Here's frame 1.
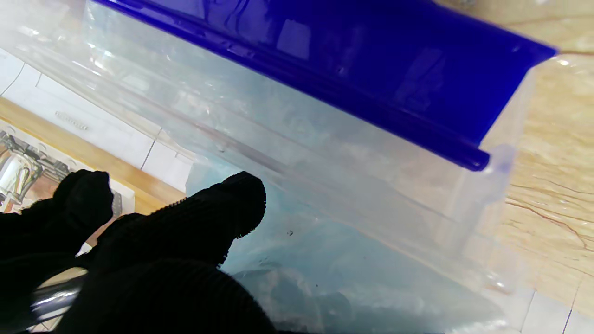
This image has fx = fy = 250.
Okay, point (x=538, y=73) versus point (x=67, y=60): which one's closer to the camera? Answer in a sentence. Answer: Point (x=538, y=73) is closer to the camera.
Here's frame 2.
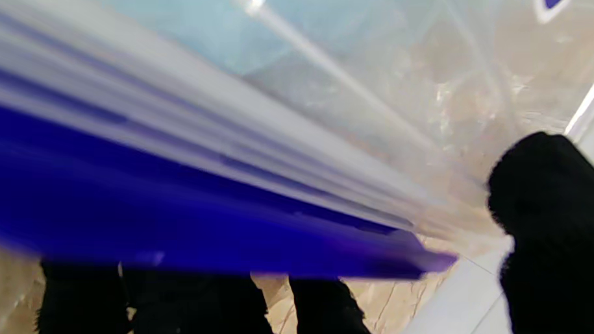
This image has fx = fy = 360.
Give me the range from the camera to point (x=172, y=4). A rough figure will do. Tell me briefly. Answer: 96 millimetres, roughly.
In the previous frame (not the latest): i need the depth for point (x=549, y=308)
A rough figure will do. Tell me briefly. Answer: Close to 346 millimetres.
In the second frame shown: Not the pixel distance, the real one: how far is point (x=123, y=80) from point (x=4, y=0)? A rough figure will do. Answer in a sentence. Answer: That's roughly 30 millimetres.
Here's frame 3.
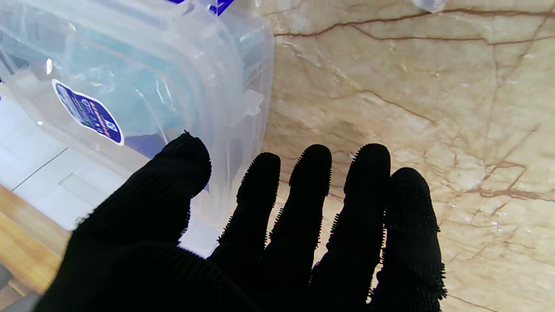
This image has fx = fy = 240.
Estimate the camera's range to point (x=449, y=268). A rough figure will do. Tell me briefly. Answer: About 195 millimetres.
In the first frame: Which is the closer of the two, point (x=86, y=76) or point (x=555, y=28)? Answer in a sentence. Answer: I'd say point (x=555, y=28).
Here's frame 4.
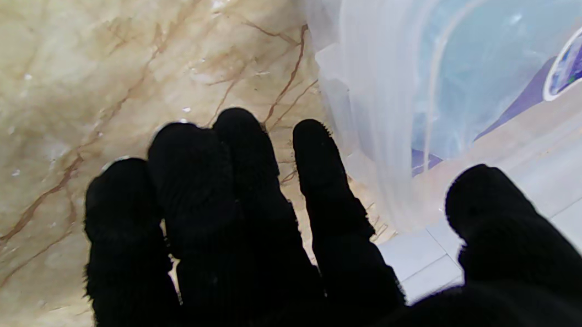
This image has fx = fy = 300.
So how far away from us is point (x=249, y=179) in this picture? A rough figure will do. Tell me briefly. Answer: Around 95 millimetres.
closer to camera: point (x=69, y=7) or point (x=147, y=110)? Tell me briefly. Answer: point (x=69, y=7)
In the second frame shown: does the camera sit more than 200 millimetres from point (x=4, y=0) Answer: no
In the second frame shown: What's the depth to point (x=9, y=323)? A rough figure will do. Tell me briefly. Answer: Depth: 102 millimetres.
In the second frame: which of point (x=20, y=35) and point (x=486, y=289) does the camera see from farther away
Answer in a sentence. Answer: I think point (x=486, y=289).
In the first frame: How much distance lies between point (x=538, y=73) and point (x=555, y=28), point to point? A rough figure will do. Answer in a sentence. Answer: I get 17 millimetres.
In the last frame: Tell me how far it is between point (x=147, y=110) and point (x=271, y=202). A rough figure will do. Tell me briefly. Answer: Around 87 millimetres.
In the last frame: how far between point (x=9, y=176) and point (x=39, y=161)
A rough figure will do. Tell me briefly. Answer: 16 millimetres or so.
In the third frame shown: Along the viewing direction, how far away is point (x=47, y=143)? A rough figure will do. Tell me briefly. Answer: Around 451 millimetres.
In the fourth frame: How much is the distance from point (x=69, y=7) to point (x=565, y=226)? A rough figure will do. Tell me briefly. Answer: Looks like 504 millimetres.
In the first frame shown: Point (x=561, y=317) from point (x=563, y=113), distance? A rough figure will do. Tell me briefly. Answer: 441 millimetres
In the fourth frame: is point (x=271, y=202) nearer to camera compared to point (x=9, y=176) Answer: yes
